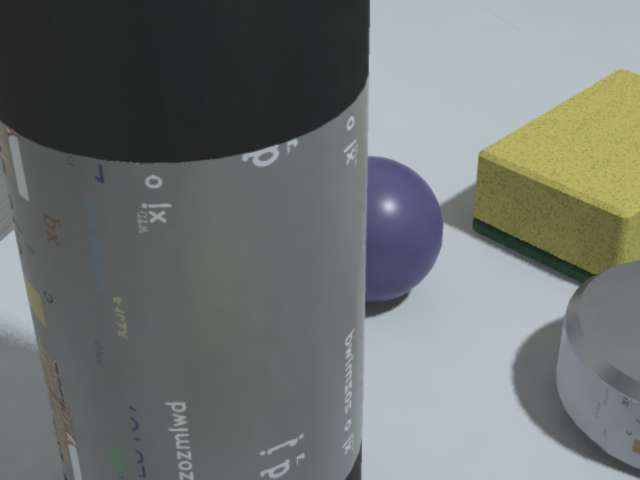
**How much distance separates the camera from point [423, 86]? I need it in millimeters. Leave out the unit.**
589

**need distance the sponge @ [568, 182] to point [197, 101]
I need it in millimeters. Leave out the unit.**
250

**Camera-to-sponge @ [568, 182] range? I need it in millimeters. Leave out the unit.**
430

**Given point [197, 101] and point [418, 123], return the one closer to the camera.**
point [197, 101]

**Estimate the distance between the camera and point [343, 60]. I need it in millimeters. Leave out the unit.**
229

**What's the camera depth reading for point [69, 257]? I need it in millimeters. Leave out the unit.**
239

